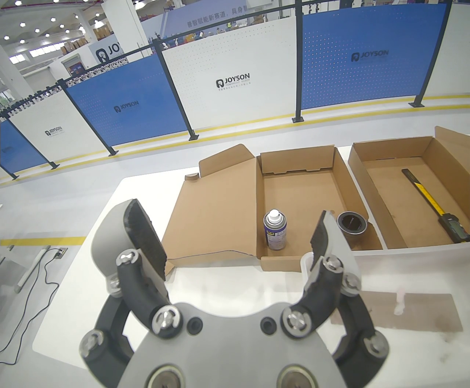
Q: how wide the spray can is? [mm]
A: 43
Q: How far does the camera sit from the spray can? [mm]
A: 324
Q: Need depth of the black sleeve from the camera. [mm]
A: 332
